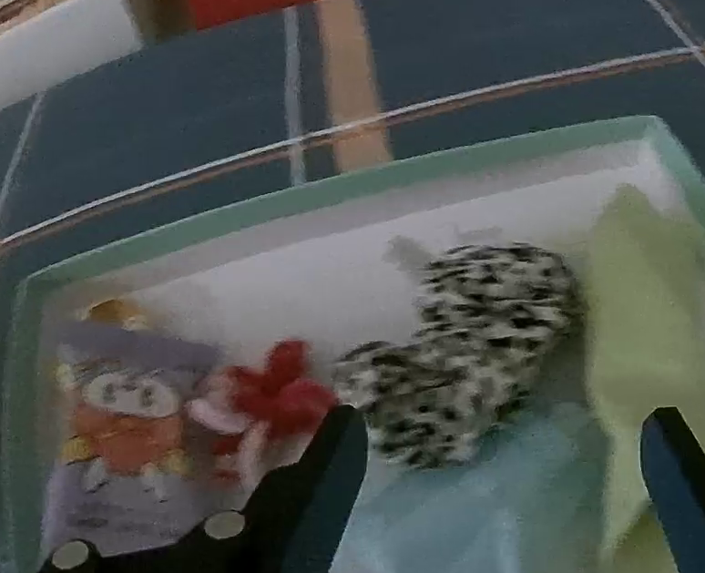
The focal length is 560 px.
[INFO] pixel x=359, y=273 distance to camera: 231 millimeters.
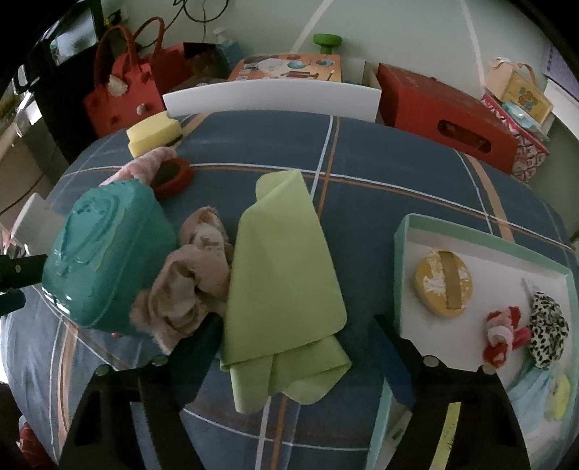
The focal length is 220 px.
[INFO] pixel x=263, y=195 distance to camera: 149 millimeters.
